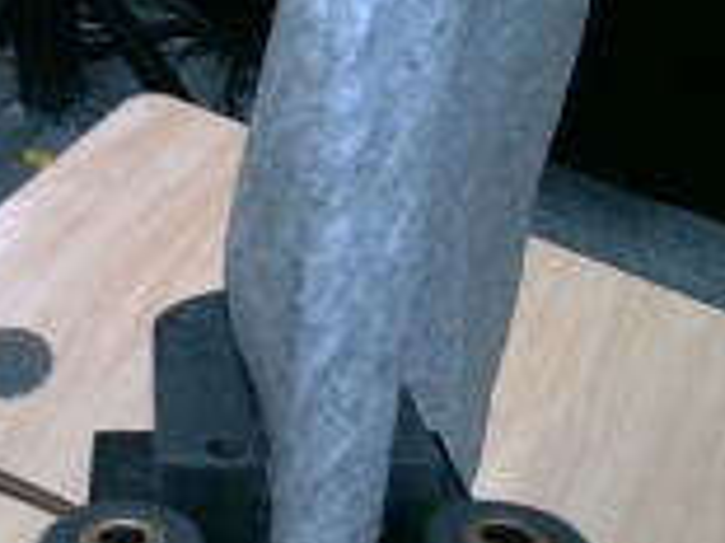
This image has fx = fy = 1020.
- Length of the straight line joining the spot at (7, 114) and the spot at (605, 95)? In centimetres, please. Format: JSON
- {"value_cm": 91.3}
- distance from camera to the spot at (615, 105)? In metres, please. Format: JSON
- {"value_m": 1.524}
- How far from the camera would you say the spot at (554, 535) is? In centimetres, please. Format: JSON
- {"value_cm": 7.5}
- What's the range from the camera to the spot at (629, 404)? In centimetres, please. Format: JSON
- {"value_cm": 54.8}
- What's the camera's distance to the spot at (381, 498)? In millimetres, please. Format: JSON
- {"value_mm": 81}
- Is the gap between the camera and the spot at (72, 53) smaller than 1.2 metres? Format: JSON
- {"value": false}
